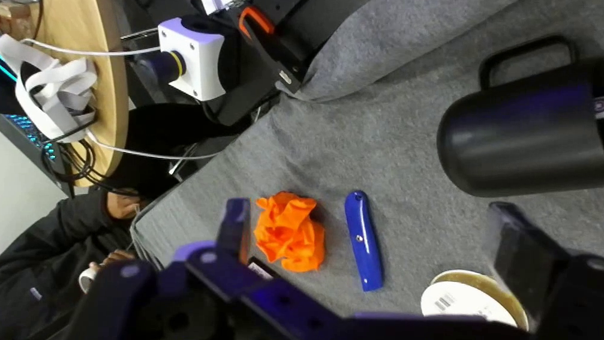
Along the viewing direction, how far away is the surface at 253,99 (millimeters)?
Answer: 558 millimeters
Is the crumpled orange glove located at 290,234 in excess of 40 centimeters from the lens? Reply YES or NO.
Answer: YES
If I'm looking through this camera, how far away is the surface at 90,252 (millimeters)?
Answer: 1391 millimeters
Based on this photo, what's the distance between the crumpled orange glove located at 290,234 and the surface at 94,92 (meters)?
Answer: 0.538 meters
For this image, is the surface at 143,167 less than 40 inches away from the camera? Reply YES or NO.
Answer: NO
